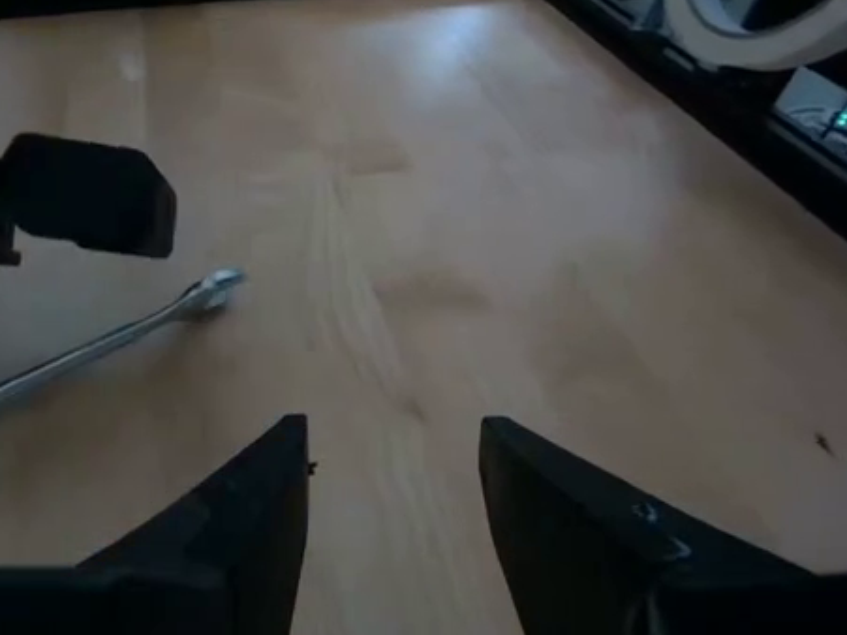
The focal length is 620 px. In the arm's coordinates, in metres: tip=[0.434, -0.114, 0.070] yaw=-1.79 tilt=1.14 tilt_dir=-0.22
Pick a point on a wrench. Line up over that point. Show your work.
Wrench: at (21, 389)
Spot straight below the gripper: (375, 599)
Error right in the image ≈ -0.118 m
Error up in the image ≈ 0.068 m
Image right, in the arm's axes = (cos(yaw), sin(yaw)) = (cos(-1.79), sin(-1.79)) = (-0.217, -0.976)
Image up, in the arm's axes = (-sin(yaw), cos(yaw)) = (0.976, -0.217)
Move = error right × image right + error up × image up = -0.118 × (-0.217, -0.976) + 0.068 × (0.976, -0.217) = (0.092, 0.100) m
Target = tip + move = (0.434, -0.114) + (0.092, 0.100) = (0.526, -0.014) m
Distance to move = √(0.092² + 0.100²) = 0.136 m
Lined up before the move (within 0.02 m)? 0.136 ≥ 0.02, so no
